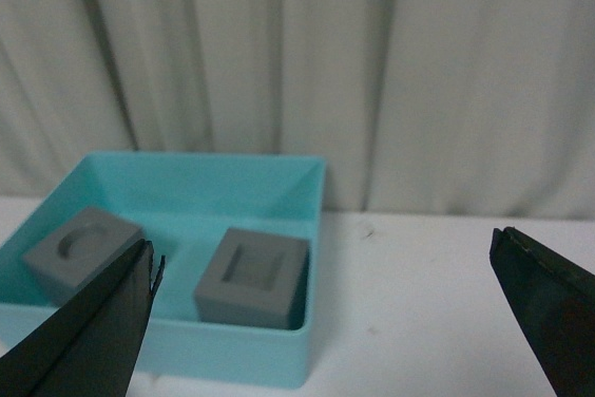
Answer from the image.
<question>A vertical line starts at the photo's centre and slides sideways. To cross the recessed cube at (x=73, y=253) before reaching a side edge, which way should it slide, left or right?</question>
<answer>Left.</answer>
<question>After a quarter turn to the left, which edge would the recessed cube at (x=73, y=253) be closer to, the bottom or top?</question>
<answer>Bottom.</answer>
